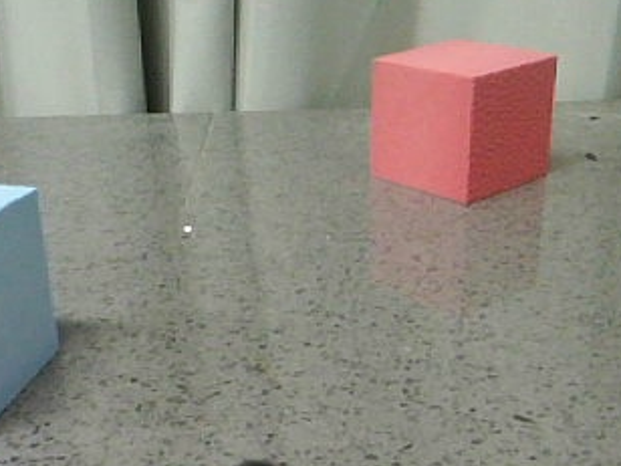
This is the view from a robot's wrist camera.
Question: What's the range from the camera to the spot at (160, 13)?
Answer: 64.1 centimetres

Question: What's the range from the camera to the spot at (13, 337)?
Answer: 30.9 centimetres

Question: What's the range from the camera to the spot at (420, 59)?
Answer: 48.1 centimetres

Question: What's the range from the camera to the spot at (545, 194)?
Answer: 48.0 centimetres

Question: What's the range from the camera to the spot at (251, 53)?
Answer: 63.1 centimetres

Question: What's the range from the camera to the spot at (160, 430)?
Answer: 29.4 centimetres

